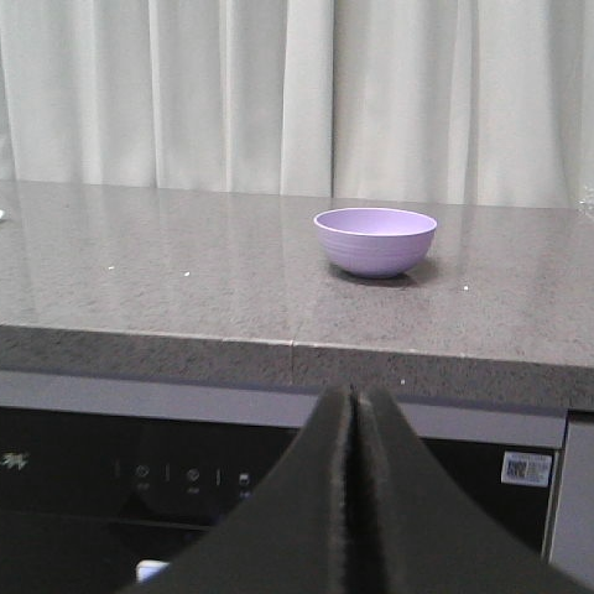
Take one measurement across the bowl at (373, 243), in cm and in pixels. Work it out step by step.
Actual size ≈ 11.4 cm
Opposite edges: (321, 243), (431, 243)
Size in the image = 431 - 321 = 110 px
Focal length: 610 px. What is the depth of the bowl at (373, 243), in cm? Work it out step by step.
Distance = focal length * actual size / size in the image = 610 * 11.4 / 110 = 63.2 cm
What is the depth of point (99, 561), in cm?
59.4
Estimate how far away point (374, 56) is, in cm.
104.7
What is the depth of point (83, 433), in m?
0.55
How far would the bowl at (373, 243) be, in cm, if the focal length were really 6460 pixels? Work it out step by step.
Distance = focal length * actual size / size in the image = 6460 * 11.4 / 110 = 669.5 cm
